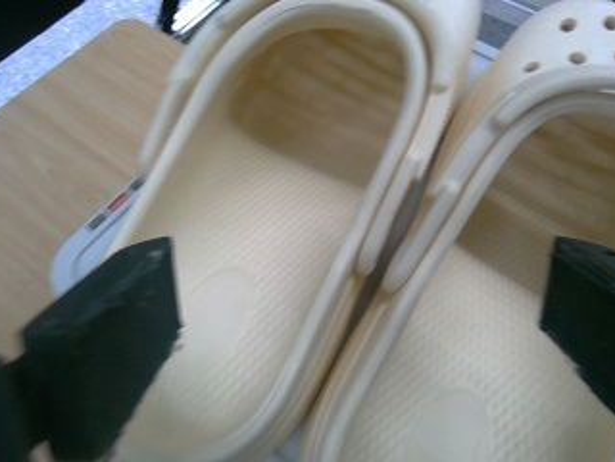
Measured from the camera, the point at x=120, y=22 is 49.4 centimetres away.
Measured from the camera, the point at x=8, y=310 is 35.4 centimetres away.
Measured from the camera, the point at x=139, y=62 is 46.9 centimetres away.
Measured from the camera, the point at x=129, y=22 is 49.4 centimetres away.
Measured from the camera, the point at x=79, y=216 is 39.0 centimetres away.
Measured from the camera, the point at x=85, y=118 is 43.7 centimetres away.
